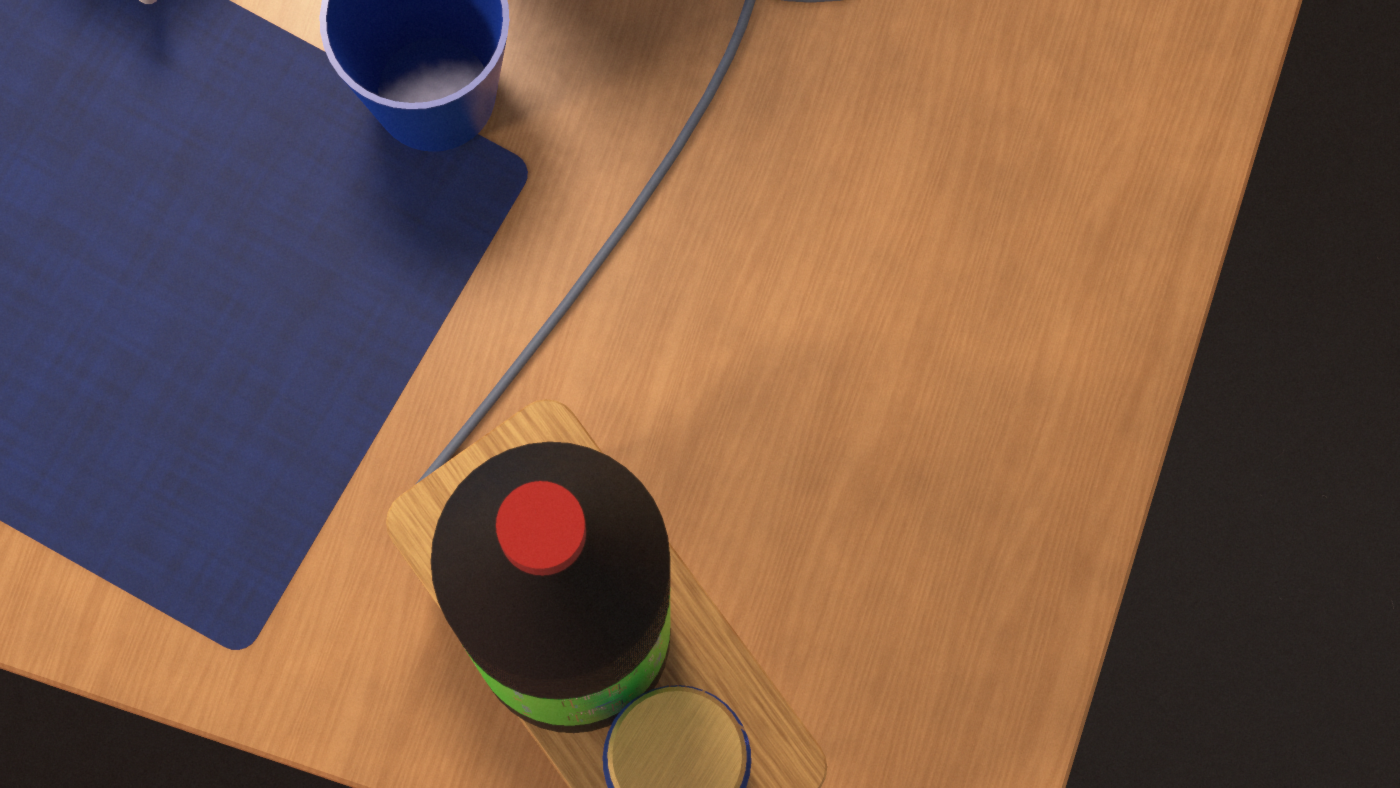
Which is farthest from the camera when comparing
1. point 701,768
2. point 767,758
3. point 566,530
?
point 767,758

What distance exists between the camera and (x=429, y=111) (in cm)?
125.5

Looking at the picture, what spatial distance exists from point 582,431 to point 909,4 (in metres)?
0.30

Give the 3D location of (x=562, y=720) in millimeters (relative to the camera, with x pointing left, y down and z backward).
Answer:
(58, 139, -1147)

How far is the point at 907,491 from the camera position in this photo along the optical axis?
1324 millimetres

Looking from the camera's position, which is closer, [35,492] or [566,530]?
[566,530]

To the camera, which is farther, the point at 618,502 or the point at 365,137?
the point at 365,137

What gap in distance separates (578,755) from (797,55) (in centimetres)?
38.6

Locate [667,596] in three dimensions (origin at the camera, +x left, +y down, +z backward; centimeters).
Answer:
(1.2, 7.7, -102.3)

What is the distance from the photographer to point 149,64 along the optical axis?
1.36m

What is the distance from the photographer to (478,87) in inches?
49.46

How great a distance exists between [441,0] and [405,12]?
0.02 m

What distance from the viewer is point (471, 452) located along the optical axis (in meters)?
1.24

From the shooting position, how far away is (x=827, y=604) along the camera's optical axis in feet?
4.30

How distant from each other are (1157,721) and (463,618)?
4.426ft

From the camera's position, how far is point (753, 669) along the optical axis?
1.22 meters

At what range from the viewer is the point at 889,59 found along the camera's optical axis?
1370mm

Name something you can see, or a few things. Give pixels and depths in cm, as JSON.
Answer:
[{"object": "cup", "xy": [420, 63], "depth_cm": 136.2}]
